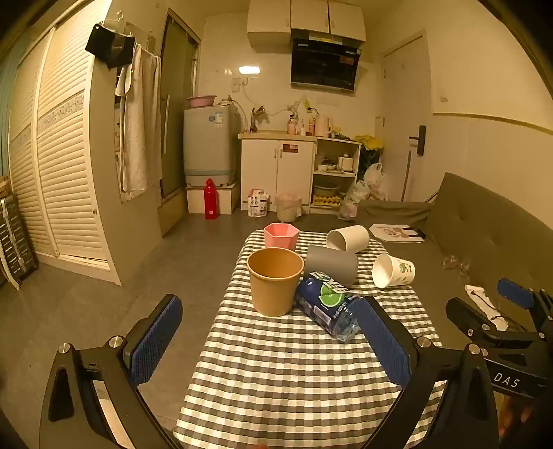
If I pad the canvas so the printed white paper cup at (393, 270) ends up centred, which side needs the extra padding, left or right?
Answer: right
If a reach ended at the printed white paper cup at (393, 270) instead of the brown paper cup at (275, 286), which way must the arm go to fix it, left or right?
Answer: left
